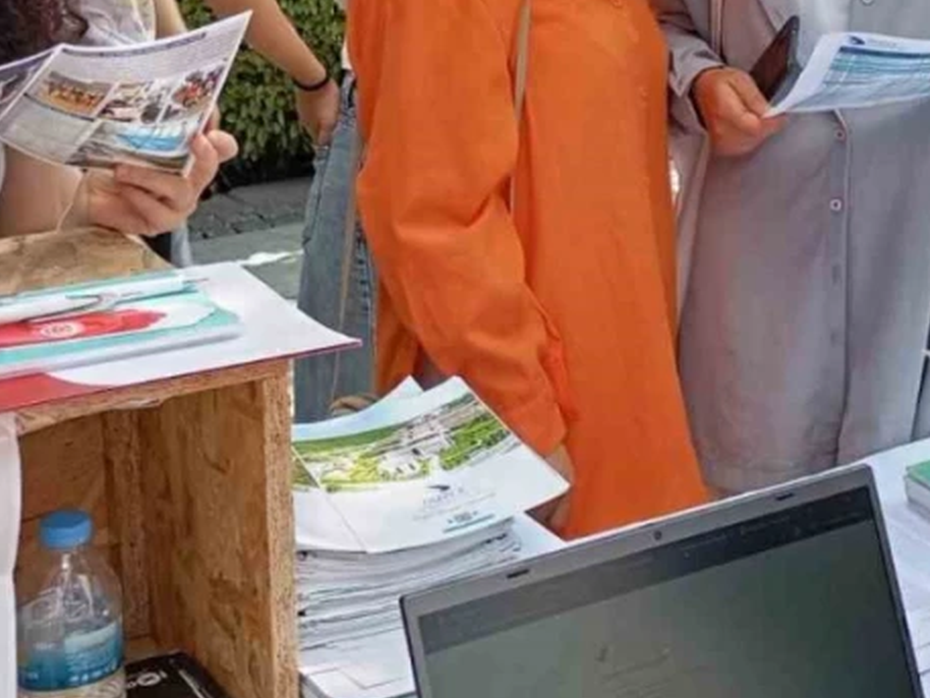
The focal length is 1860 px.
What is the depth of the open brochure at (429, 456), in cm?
172.0
